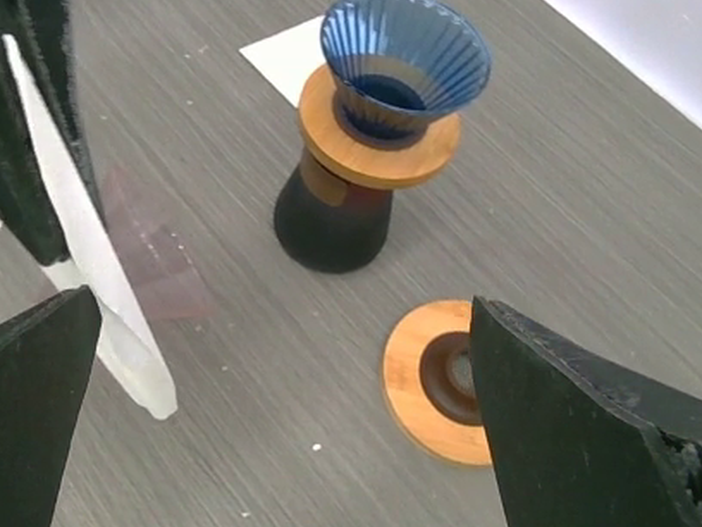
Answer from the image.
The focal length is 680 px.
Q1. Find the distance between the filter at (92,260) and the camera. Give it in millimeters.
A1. From where the picture was taken, the filter at (92,260) is about 159 mm away.

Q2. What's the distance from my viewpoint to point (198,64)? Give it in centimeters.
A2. Measured from the camera, point (198,64) is 58.7 cm away.

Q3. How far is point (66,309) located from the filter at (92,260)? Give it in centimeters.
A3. The direct distance between point (66,309) and the filter at (92,260) works out to 3.3 cm.

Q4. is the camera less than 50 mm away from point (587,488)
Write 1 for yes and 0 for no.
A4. 0

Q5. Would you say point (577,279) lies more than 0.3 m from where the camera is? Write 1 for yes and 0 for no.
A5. 1

